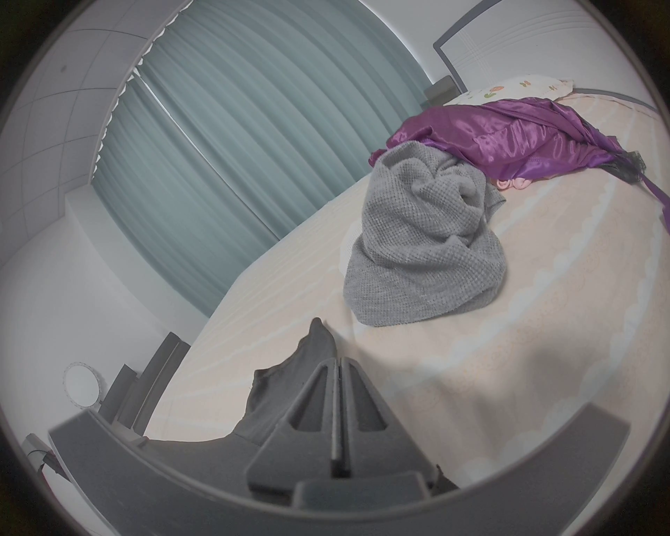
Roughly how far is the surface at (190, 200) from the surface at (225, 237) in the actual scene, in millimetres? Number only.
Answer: 506
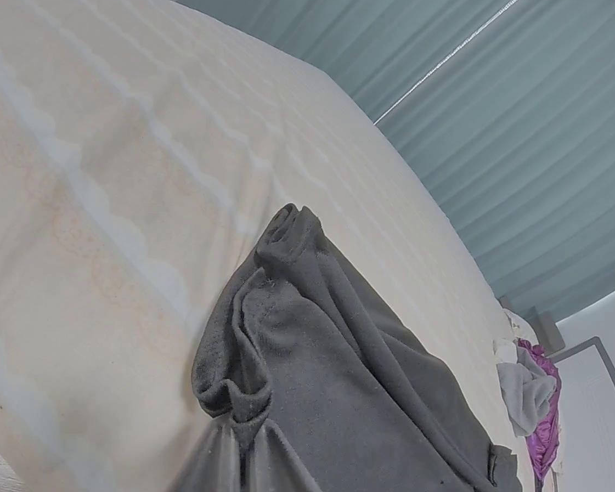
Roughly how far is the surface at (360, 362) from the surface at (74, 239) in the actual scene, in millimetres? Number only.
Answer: 182
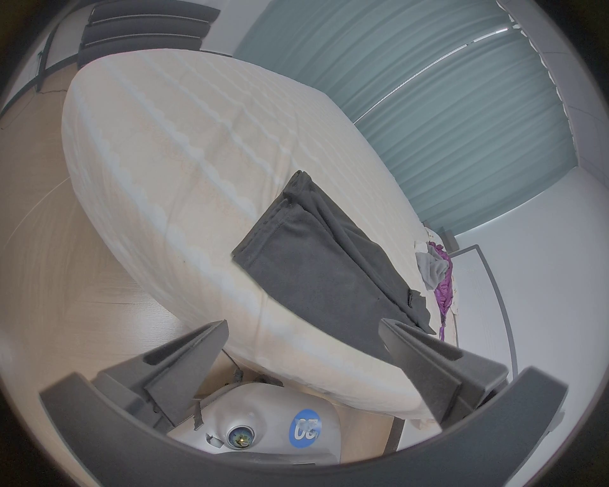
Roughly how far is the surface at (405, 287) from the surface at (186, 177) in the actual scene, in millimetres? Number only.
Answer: 510
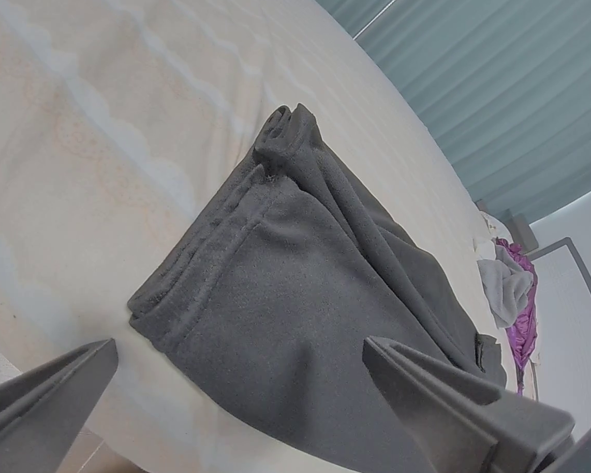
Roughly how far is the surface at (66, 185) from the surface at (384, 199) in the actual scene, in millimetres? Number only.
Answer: 293
